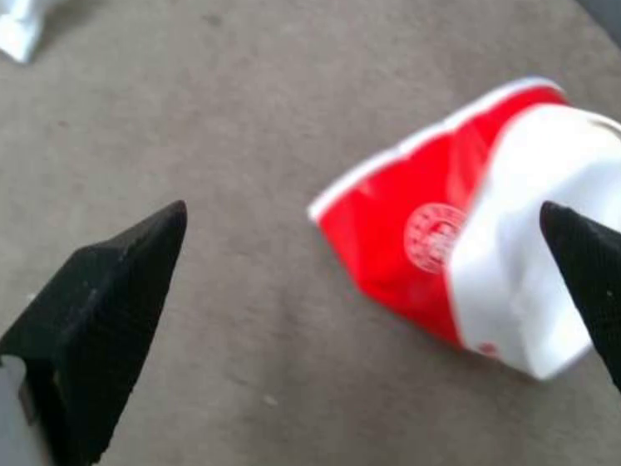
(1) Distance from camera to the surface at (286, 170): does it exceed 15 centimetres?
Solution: yes
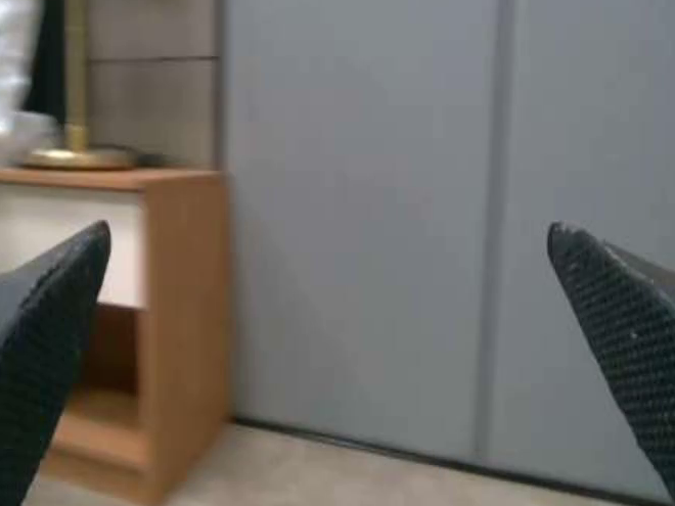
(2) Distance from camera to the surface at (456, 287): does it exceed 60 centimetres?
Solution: yes
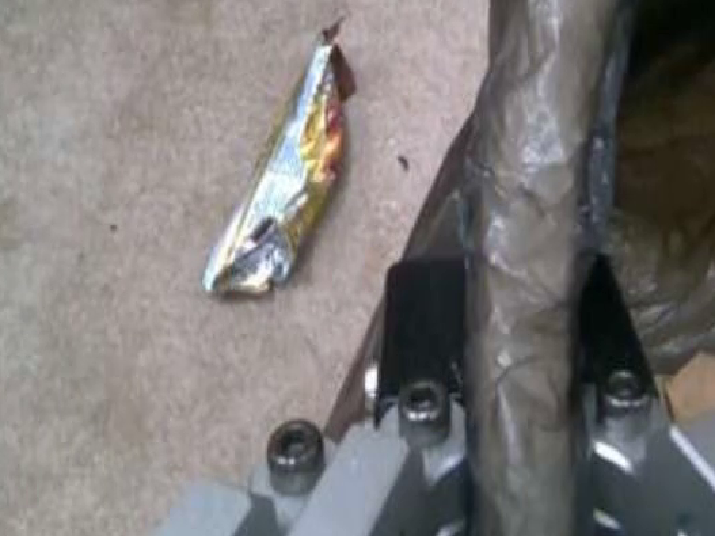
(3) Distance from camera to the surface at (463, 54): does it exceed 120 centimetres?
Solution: no
